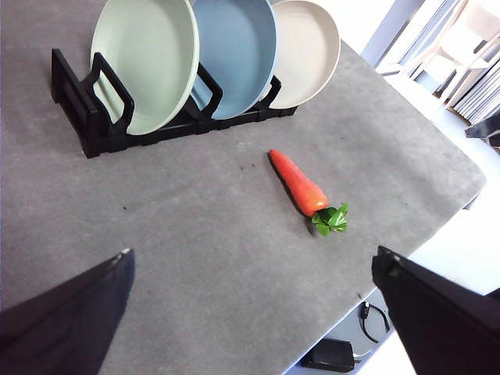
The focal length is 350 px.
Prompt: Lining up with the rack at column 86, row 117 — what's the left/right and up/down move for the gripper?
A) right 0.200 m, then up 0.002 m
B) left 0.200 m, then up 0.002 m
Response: B

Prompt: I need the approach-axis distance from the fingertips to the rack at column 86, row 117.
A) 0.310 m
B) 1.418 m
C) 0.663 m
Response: A

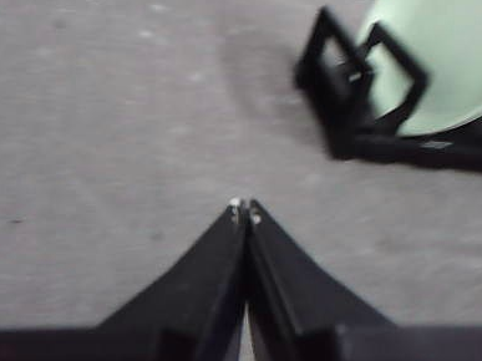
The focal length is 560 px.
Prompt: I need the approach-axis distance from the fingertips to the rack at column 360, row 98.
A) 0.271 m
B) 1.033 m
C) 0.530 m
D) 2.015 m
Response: A

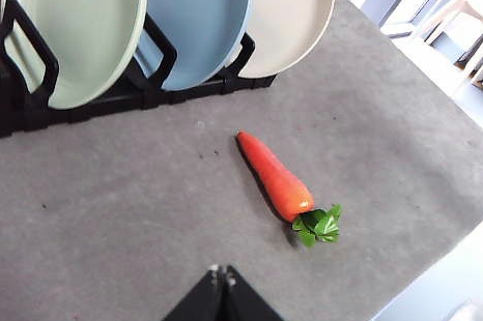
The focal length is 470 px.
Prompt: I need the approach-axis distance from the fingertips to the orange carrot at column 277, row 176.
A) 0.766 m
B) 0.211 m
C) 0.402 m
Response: C

